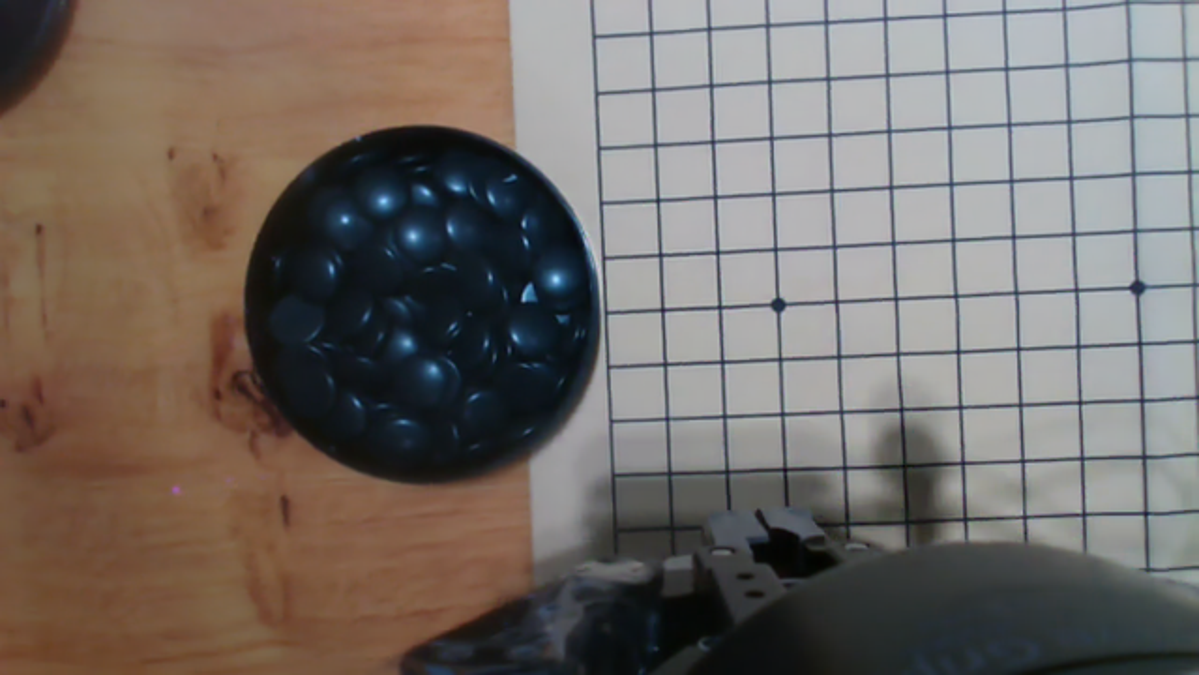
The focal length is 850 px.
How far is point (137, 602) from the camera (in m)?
0.363
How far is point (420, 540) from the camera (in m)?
0.357
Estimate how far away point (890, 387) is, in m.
0.347
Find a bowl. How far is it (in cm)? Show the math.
Position in the image: (422, 300)
Edge pixels: (246, 304), (598, 304)
Apparent span = 598 - 246 = 352 px
Physical span ~ 13.0 cm
Distance = focal length * physical span / apparent span = 850 * 13.0 / 352 = 31.4 cm
